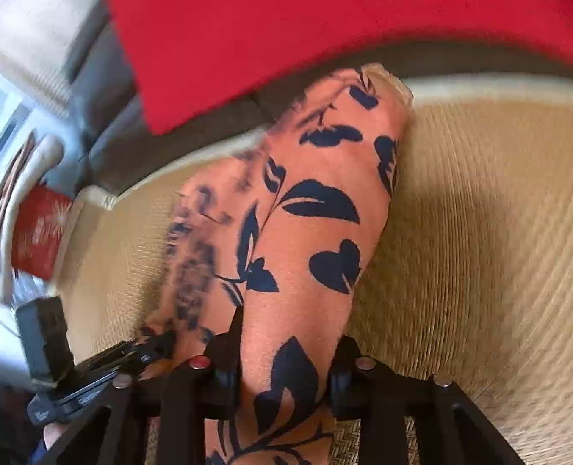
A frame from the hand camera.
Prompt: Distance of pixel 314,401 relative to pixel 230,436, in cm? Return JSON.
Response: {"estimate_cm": 3.8}

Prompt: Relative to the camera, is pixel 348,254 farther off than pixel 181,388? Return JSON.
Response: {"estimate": true}

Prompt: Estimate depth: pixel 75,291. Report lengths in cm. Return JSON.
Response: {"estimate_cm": 59.7}

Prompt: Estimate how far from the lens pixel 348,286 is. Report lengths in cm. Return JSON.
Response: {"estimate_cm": 9.0}

